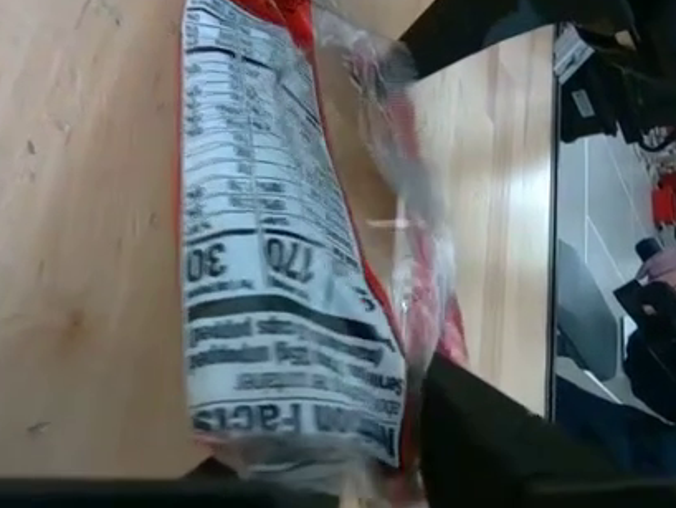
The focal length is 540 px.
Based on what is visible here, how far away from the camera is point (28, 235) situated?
3.79 inches

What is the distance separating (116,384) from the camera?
10.7 centimetres

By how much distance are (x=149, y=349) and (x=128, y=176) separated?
0.037 m

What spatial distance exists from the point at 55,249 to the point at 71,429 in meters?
0.034

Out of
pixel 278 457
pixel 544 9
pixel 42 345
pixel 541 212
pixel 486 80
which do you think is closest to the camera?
pixel 278 457

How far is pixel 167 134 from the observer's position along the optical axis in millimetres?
123

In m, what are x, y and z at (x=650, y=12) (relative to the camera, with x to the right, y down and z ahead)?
(0.094, -0.073, 0.164)

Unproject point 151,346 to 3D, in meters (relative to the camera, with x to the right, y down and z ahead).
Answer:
(-0.040, 0.020, 0.114)

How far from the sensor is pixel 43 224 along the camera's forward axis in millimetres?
98

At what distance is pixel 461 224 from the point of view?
24.8 centimetres

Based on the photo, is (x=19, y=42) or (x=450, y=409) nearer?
(x=450, y=409)

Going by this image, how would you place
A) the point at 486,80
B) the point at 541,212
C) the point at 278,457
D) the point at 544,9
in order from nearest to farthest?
the point at 278,457
the point at 544,9
the point at 486,80
the point at 541,212

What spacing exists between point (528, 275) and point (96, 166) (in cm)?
26.2

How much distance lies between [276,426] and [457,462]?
27 millimetres

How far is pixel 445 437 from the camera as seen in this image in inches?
3.14

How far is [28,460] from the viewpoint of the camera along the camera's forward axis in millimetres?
92

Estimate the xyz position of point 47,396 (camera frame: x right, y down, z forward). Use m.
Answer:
(-0.053, 0.026, 0.096)

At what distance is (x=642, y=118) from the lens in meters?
0.592

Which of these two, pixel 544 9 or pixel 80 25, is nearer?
pixel 80 25

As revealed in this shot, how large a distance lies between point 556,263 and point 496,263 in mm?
104

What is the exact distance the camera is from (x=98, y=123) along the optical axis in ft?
0.360

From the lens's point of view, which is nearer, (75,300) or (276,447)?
(276,447)
